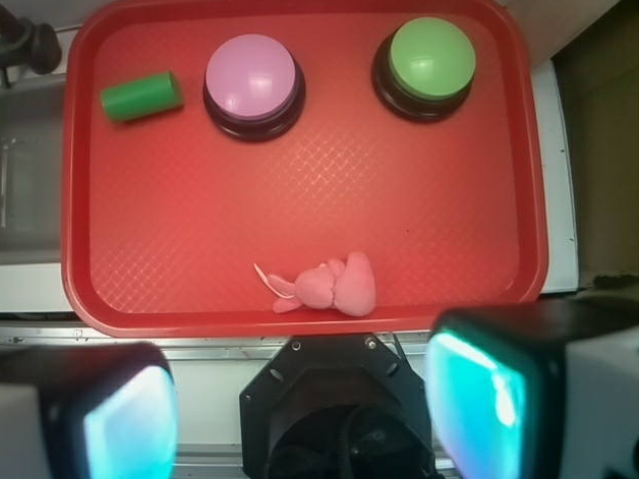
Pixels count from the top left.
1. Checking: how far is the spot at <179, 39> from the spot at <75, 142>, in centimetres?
13.3 centimetres
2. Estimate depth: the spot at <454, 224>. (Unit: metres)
0.301 metres
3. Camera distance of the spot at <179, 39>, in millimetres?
294 millimetres
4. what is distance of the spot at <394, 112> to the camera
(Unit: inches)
11.9 inches
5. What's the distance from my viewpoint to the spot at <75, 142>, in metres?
0.273 metres
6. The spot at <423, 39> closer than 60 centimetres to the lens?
Yes
